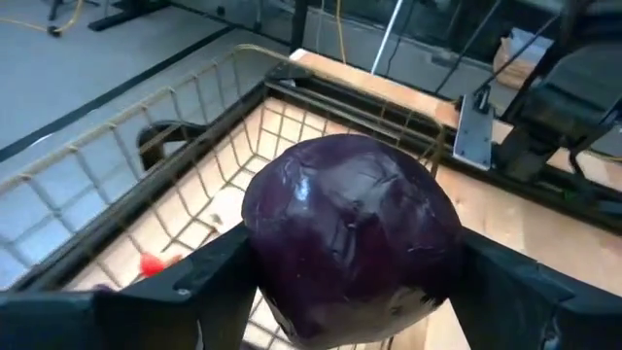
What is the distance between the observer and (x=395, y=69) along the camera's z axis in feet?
8.027

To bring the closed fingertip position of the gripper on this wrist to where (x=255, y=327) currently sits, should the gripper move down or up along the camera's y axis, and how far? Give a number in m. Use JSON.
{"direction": "down", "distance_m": 0.105}

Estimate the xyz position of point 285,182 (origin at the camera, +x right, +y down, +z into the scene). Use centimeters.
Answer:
(-0.8, 0.1, 8.5)

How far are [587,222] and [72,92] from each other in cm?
211.1

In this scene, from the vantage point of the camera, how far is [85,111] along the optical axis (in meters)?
1.570

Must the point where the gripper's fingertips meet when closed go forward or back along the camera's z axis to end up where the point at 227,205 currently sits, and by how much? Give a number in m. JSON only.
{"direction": "forward", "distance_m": 0.229}

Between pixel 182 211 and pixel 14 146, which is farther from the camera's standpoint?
pixel 14 146

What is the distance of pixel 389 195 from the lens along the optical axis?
7.8 cm

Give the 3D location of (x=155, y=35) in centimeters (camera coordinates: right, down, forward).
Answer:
(-109.3, -98.7, 215.9)

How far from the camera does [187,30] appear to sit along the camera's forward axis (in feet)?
7.452

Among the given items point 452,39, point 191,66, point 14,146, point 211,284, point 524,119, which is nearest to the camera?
point 211,284

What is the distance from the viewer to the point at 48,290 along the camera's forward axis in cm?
24.6

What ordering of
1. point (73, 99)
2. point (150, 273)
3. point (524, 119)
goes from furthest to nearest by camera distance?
point (73, 99) → point (524, 119) → point (150, 273)

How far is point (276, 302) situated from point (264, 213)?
25 mm

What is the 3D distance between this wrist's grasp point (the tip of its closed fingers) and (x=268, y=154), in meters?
0.303

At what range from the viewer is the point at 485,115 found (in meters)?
0.517

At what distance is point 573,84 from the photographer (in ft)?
1.076

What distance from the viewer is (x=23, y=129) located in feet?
4.691

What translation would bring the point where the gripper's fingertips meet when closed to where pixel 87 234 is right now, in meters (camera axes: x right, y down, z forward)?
(-0.207, 0.030, 0.161)

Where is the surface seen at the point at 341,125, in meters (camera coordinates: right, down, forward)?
(0.040, -0.076, 0.457)

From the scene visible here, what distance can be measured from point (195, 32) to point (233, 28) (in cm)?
30.3

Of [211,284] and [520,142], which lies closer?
[211,284]

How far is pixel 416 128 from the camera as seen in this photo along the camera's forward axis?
1.552ft

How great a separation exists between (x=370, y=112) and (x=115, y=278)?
0.385 m

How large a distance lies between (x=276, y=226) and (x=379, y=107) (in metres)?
0.442

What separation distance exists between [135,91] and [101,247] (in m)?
1.740

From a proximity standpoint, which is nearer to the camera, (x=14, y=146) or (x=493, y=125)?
(x=493, y=125)
